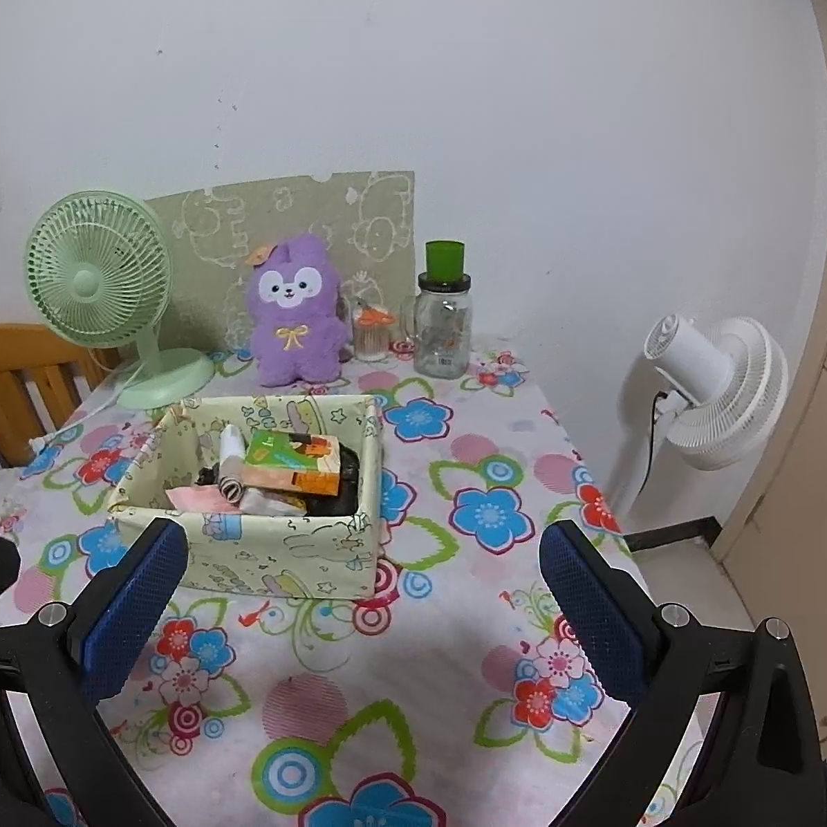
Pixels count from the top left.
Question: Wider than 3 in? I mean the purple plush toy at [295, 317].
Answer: yep

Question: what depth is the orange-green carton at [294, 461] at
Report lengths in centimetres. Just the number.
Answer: 30.8

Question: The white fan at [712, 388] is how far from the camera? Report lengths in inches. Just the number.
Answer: 21.0

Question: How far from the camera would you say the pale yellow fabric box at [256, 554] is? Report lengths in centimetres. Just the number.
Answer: 27.6

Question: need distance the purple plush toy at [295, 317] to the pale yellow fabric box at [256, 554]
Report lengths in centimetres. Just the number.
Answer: 37.3

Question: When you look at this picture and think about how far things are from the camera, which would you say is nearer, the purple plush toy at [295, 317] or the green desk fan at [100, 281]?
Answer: green desk fan

